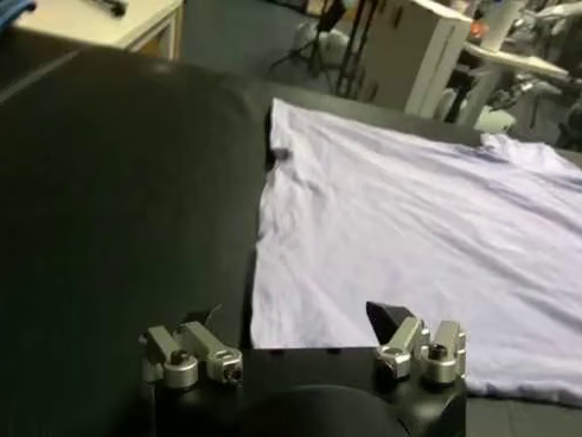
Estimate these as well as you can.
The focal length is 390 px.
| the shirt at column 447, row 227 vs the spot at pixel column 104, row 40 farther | The spot at pixel column 104, row 40 |
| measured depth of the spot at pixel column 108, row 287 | 24.9 cm |
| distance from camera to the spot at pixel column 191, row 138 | 40.9 cm |
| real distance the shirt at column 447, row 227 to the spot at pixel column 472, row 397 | 16.8 cm |
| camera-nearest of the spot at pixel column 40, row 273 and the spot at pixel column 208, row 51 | The spot at pixel column 40, row 273 |
